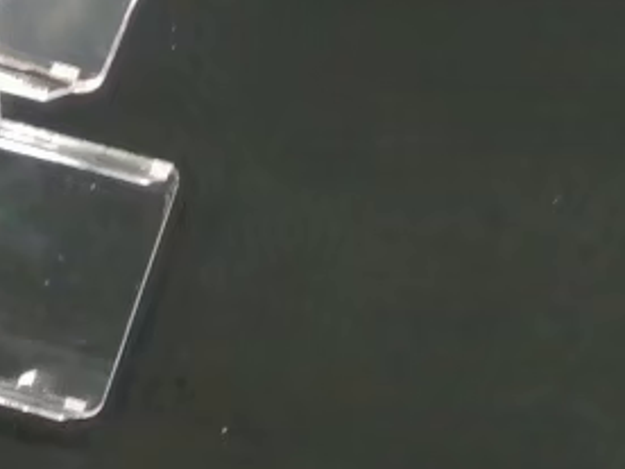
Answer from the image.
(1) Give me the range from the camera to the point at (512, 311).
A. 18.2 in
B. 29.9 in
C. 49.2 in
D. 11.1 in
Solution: A.
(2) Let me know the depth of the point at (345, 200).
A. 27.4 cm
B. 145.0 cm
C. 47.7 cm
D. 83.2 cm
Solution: C.
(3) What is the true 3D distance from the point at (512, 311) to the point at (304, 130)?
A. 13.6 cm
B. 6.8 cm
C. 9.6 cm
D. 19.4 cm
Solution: C.
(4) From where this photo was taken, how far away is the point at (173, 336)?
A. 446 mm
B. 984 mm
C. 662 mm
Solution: A.
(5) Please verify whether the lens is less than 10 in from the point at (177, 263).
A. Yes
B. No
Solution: B.
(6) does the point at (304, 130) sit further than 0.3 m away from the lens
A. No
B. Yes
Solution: B.
